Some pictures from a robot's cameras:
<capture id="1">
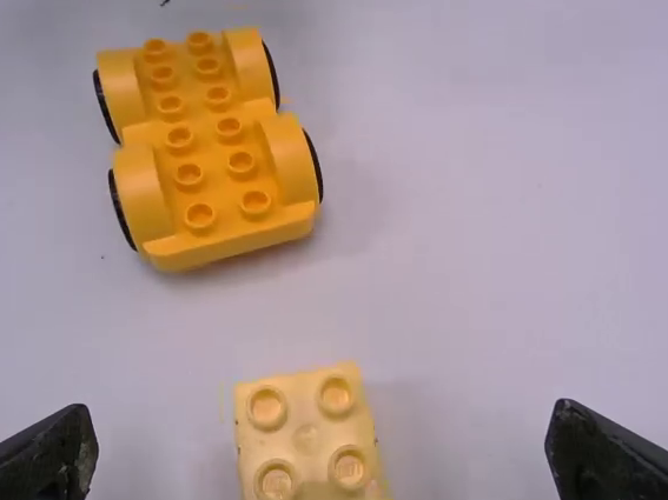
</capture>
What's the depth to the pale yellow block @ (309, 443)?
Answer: 10.0 cm
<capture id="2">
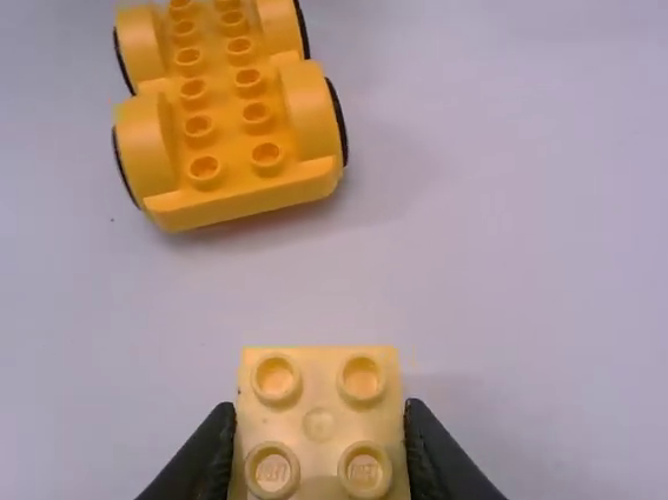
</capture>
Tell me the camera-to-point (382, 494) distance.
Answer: 7.8 cm
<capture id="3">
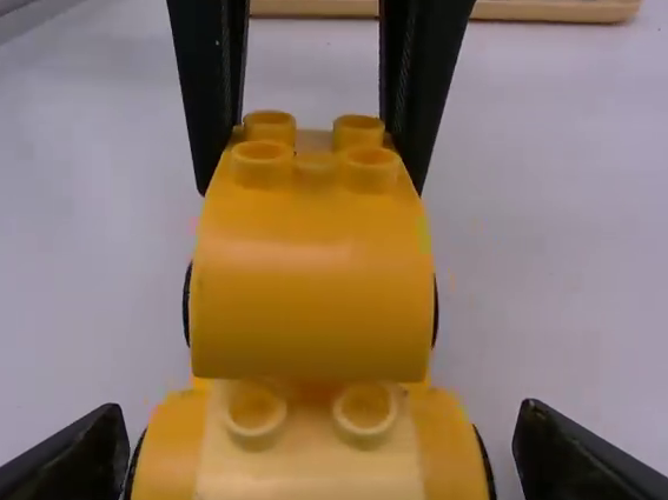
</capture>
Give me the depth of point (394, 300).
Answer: 6.1 cm
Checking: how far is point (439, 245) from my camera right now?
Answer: 16.3 cm
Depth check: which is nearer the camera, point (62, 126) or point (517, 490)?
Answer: Point (517, 490)
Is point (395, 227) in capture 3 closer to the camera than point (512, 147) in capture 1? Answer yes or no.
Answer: Yes
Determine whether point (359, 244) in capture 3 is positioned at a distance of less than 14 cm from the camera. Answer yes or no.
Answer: Yes
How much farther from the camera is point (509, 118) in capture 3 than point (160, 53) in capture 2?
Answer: 10.6 cm
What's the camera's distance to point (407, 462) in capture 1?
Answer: 12.3 cm
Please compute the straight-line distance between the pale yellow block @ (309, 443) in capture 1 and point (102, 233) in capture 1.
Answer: 10.3 cm
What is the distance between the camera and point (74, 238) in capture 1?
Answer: 15.2 cm
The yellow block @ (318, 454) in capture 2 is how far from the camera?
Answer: 8.3 cm
